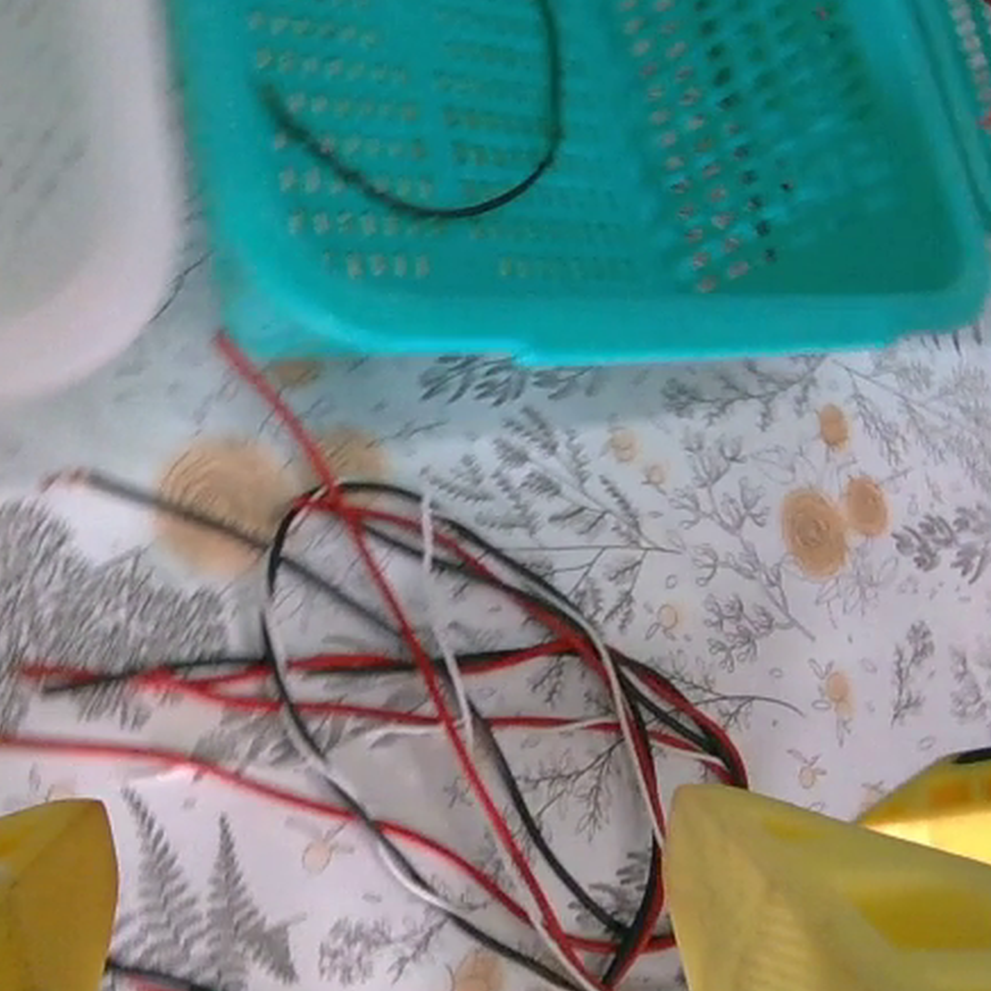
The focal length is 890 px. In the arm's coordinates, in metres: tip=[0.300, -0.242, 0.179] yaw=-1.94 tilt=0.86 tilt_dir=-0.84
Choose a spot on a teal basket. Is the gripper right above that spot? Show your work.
Teal basket: at (753, 192)
Spot straight below the gripper: (104, 806)
Offset right in the image ≈ 0.212 m
Offset up in the image ≈ 0.216 m
Image right, in the arm's axes = (cos(yaw), sin(yaw)) = (cos(-1.94), sin(-1.94)) = (-0.361, -0.933)
Image up, in the arm's axes = (-sin(yaw), cos(yaw)) = (0.933, -0.361)
Move = offset right × image right + offset up × image up = 0.212 × (-0.361, -0.933) + 0.216 × (0.933, -0.361) = (0.125, -0.276) m
Target = tip + move = (0.300, -0.242) + (0.125, -0.276) = (0.425, -0.518) m
Distance to move = √(0.125² + (-0.276)²) = 0.303 m
Lined up (within 0.02 m)? 0.303 ≥ 0.02, so no
